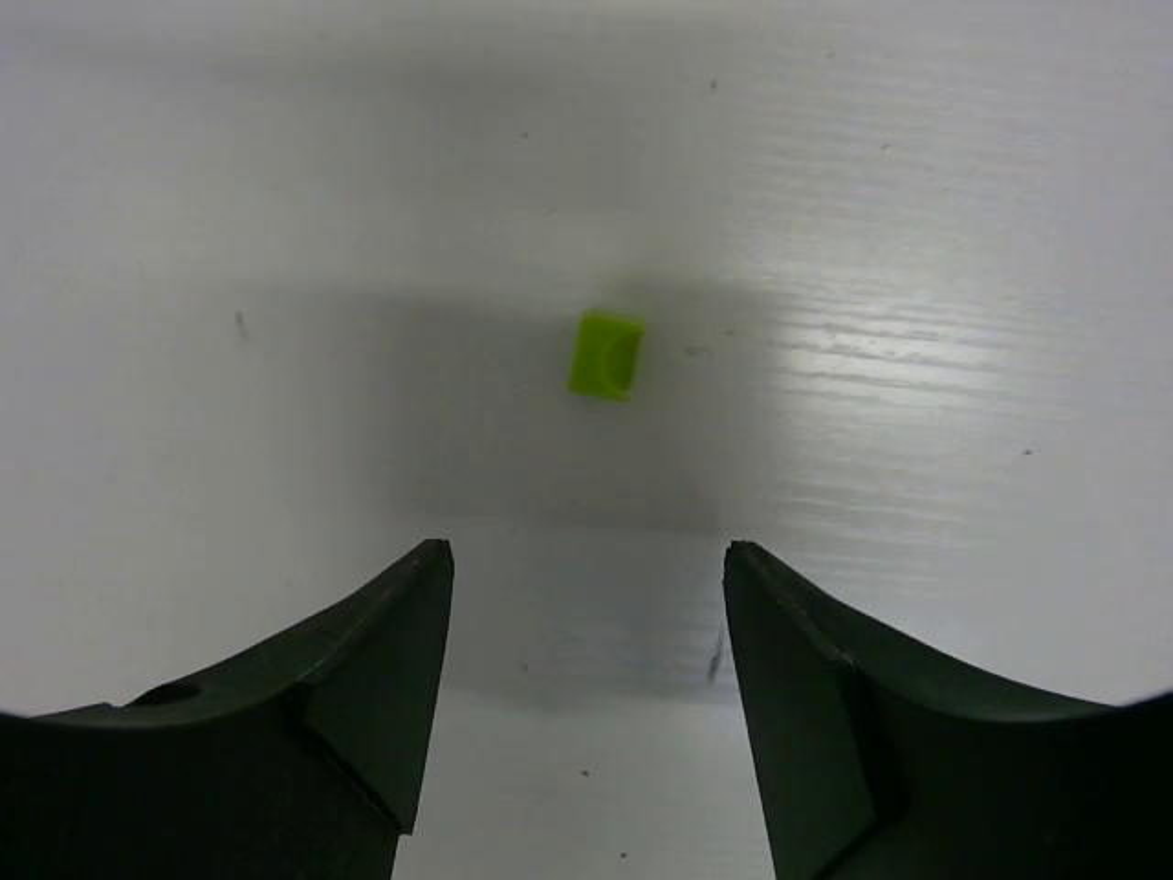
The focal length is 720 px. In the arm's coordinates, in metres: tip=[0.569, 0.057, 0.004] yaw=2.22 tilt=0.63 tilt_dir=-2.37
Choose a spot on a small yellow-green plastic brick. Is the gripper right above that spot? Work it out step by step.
Small yellow-green plastic brick: at (609, 340)
Where the gripper would land: (594, 524)
Gap right in the picture ≈ 0.005 m
Gap up in the picture ≈ 0.044 m
Picture right, in the arm's axes = (cos(yaw), sin(yaw)) = (cos(2.22), sin(2.22)) = (-0.605, 0.797)
Picture up, in the arm's axes = (-sin(yaw), cos(yaw)) = (-0.797, -0.605)
Move = gap right × picture right + gap up × picture up = 0.005 × (-0.605, 0.797) + 0.044 × (-0.797, -0.605) = (-0.038, -0.023) m
Target = tip + move = (0.569, 0.057) + (-0.038, -0.023) = (0.531, 0.034) m
Length of the move = √((-0.038)² + (-0.023)²) = 0.044 m
Lined up (within 0.02 m)? 0.044 ≥ 0.02, so no
